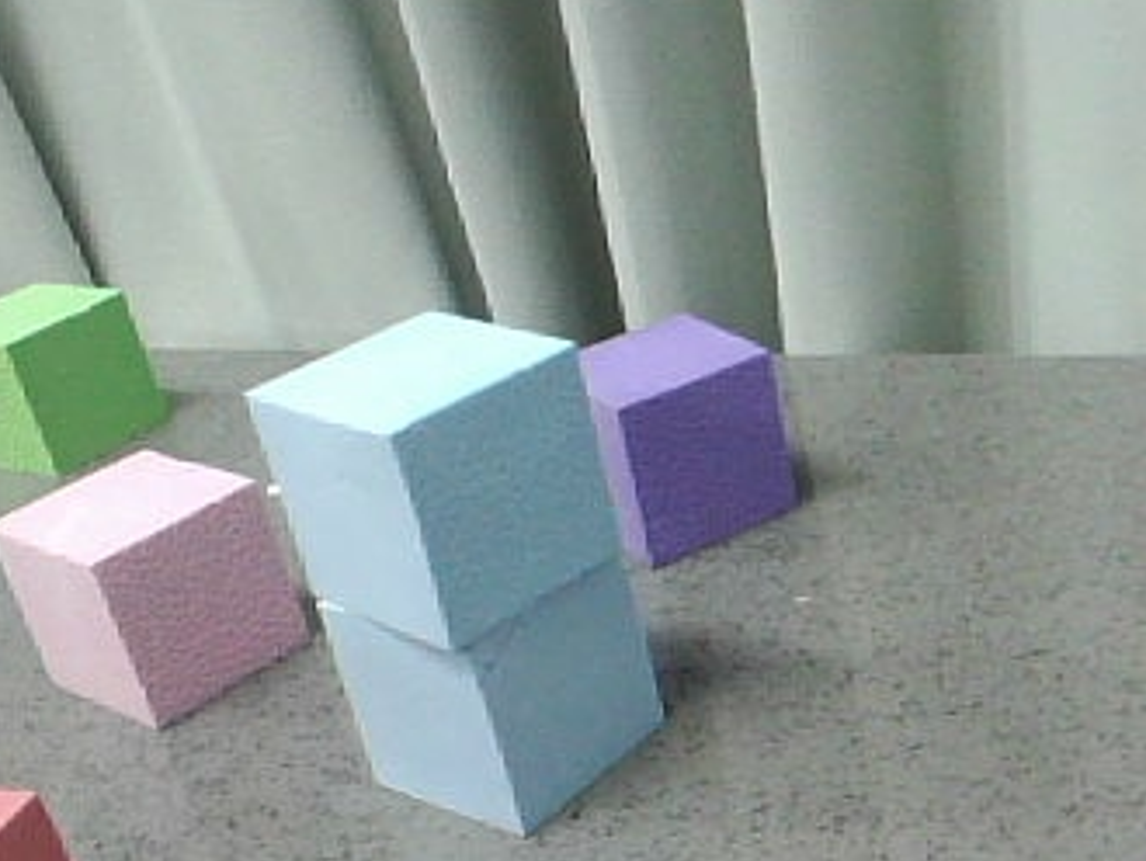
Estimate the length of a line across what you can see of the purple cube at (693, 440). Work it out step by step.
Real size ~ 7.9 cm
Endpoints: (667, 322), (716, 538)
Apparent size = sqrt((716 - 667)**2 + (538 - 322)**2) = 221 px
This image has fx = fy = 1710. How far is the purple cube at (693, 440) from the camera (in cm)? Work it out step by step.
Distance = focal length * real size / apparent size = 1710 * 7.9 / 221 = 61.1 cm
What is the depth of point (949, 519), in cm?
57.5
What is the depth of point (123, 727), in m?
0.537
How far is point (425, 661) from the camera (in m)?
0.441
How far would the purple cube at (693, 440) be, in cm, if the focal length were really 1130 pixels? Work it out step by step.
Distance = focal length * real size / apparent size = 1130 * 7.9 / 221 = 40.4 cm
